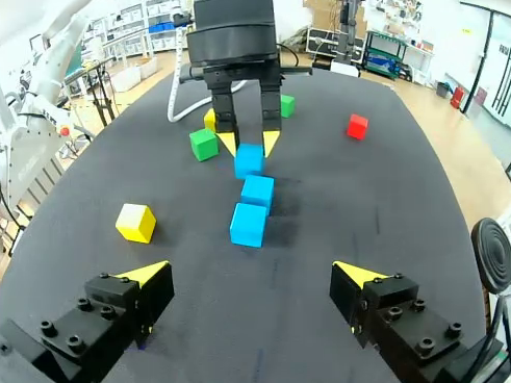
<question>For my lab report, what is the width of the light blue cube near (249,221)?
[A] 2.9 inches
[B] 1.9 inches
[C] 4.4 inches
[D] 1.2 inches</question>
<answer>D</answer>
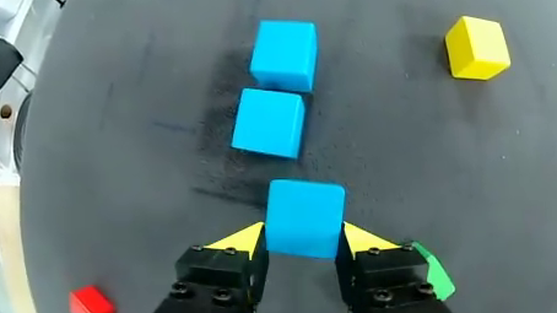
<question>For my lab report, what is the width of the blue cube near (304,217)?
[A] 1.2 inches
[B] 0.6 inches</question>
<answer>A</answer>
